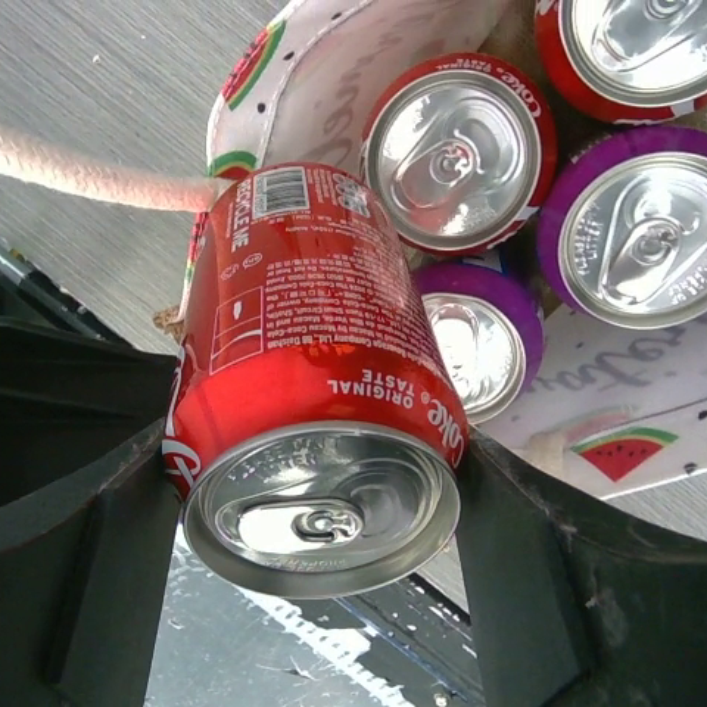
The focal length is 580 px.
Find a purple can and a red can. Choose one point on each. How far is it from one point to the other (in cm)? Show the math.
Purple can: at (650, 221), depth ≈ 17.1 cm
Red can: at (312, 449), depth ≈ 10.5 cm
Difference in the image plane ≈ 11.5 cm
Depth difference = 17.1 - 10.5 = 6.6 cm
Distance = √(difference in the image plane² + depth difference²) = √(11.5² + 6.6²) = 13.3 cm
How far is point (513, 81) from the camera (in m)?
0.170
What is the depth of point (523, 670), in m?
0.088
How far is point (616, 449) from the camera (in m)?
0.194
